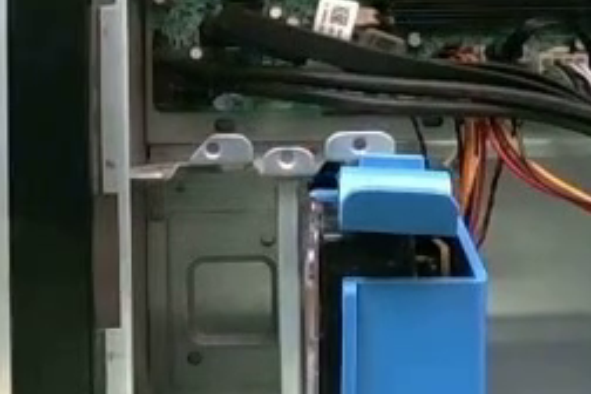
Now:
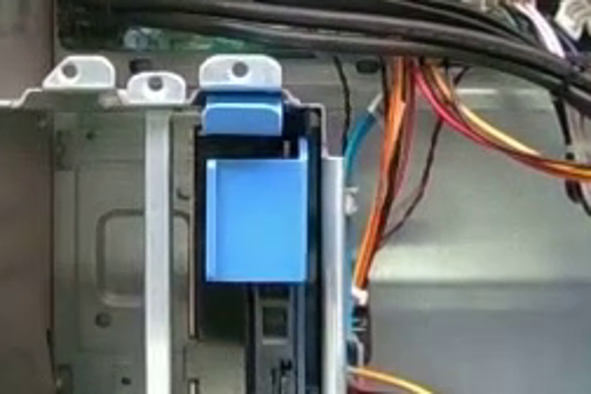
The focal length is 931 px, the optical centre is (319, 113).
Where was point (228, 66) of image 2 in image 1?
[349, 141]
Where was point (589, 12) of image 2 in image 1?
out of view
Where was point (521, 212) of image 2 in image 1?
[576, 250]
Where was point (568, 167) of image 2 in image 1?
out of view
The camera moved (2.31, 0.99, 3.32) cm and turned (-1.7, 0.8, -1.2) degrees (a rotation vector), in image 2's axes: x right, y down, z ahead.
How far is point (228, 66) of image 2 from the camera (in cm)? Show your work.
Same point in image 1: (349, 141)
Lens distortion: small
With the camera's turn undone = (349, 141) rotated by (1.7, -0.8, 1.2) degrees = (336, 114)
Parallax in x = 336 - 228 = 108 px
Pixels from centre = 336 - 319 = 17 px
Depth = (focal length · move right - pixels from centre · move ahead) / parallax = (931 · 2.31 - 17 · 3.32) / 108 = (2150.61 - 56.44) / 108 = 2094.17 / 108 = 19.4 cm
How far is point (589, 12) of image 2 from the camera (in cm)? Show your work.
Same point in image 1: out of view, so can't triangulate
Depth by eye ≈ 32.4 cm
